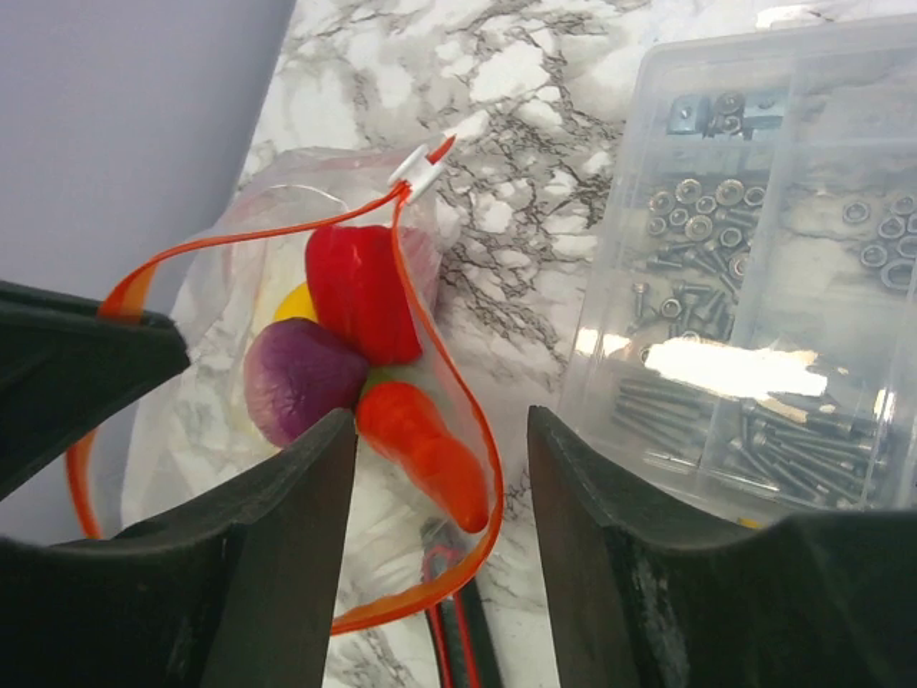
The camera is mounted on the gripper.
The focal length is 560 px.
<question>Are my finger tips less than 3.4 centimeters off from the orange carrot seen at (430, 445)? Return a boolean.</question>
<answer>false</answer>
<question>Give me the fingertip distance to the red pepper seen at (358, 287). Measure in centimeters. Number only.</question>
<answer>17.7</answer>
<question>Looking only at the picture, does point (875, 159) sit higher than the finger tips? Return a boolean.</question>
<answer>true</answer>
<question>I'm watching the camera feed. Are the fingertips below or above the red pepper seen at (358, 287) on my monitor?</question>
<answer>below</answer>
